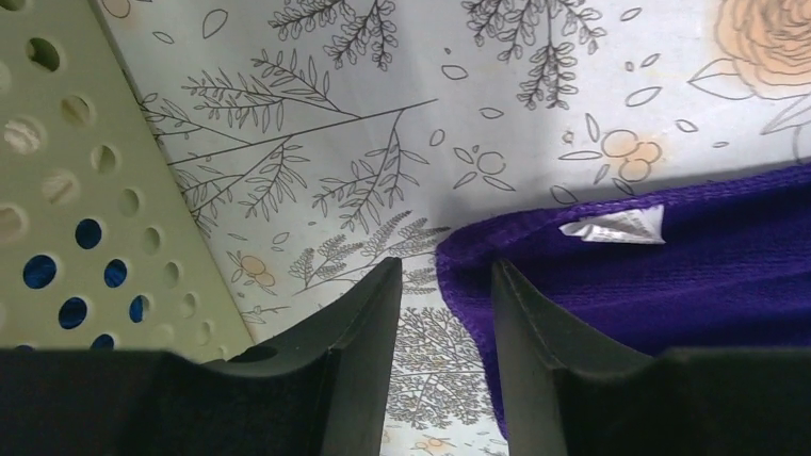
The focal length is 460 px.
Left or right: which way must the jaws travel to line up with the long purple cloth towel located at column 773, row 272? Use a full sentence.
The long purple cloth towel lies to the gripper's right.

